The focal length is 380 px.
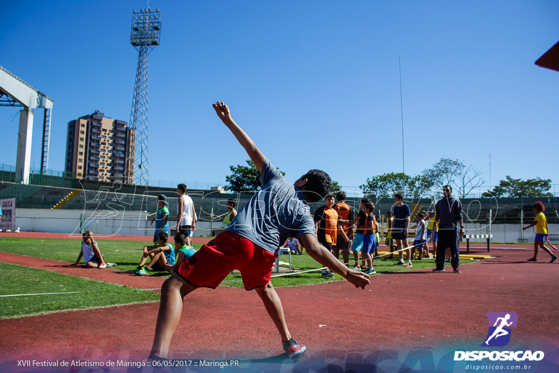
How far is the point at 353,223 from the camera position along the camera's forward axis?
31.3 ft

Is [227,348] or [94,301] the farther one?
[94,301]

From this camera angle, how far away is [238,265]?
277 cm

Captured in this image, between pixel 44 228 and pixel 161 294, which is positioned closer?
pixel 161 294

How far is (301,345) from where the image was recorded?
3338mm

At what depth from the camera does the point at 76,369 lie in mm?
2994

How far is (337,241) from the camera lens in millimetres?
9422

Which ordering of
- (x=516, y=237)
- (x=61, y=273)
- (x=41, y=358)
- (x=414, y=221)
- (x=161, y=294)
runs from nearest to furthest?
(x=161, y=294) → (x=41, y=358) → (x=61, y=273) → (x=414, y=221) → (x=516, y=237)

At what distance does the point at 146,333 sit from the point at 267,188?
232cm

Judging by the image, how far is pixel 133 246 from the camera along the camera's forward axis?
61.4 ft

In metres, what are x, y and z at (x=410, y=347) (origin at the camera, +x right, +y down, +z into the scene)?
(1.26, 1.55, 3.66)

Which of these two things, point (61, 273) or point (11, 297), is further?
point (61, 273)

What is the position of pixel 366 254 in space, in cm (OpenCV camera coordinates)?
(210, 163, 920)

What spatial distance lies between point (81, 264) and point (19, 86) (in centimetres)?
2045

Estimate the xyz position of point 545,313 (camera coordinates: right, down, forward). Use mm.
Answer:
(3520, 1682, 5047)

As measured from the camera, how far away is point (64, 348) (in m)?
3.50

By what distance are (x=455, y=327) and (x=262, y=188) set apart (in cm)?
306

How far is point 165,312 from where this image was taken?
2.44 metres

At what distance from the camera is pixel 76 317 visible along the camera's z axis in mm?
4664

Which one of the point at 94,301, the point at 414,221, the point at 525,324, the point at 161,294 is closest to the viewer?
the point at 161,294

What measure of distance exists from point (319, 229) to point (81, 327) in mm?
5345

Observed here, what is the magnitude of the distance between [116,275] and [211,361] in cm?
603

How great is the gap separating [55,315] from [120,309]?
748 millimetres
